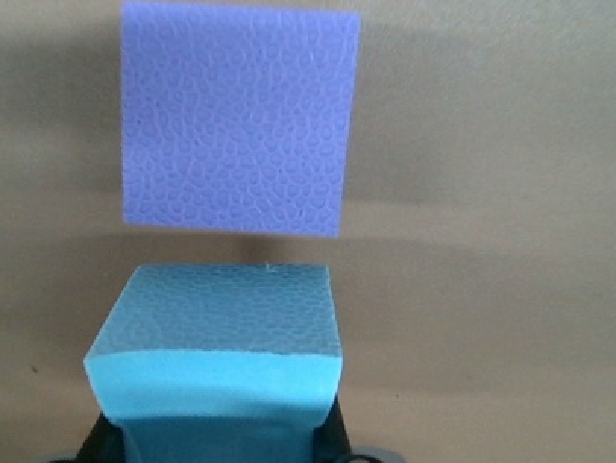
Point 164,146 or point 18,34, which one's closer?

Pretty sure it's point 164,146.

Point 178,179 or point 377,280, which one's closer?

Pretty sure it's point 178,179.

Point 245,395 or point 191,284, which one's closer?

Pretty sure it's point 245,395.

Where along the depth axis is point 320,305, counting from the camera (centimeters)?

15.3 centimeters from the camera.

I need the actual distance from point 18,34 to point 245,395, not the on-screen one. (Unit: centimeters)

Best guess: 14.6 centimeters.

